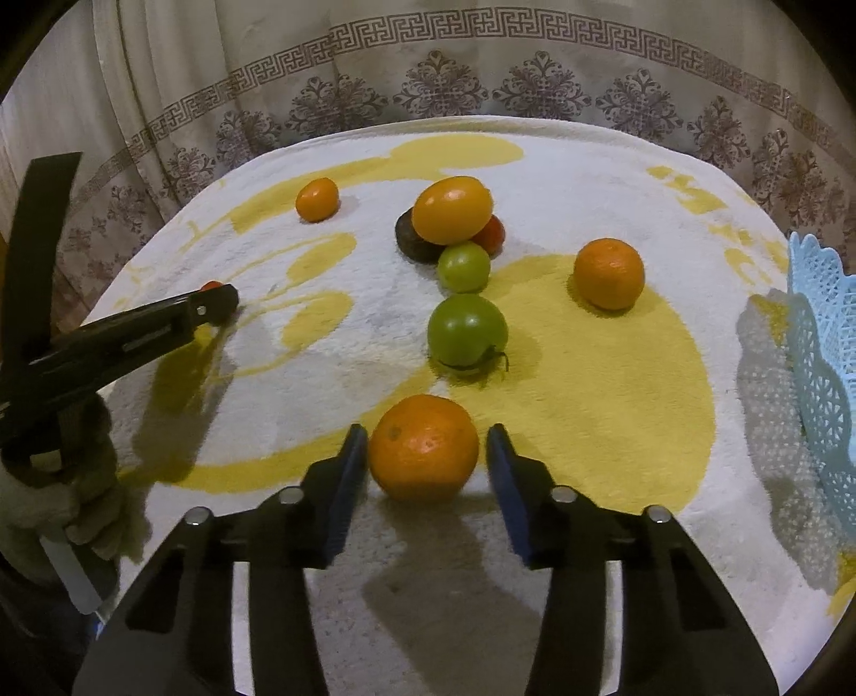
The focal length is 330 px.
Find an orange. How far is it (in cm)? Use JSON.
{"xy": [423, 445], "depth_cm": 9.8}
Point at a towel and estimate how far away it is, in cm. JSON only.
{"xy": [667, 402], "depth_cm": 11.8}
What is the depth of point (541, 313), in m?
0.162
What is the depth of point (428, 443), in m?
0.099
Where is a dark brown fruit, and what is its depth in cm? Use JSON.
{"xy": [414, 247], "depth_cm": 19.2}
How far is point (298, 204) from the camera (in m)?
0.245
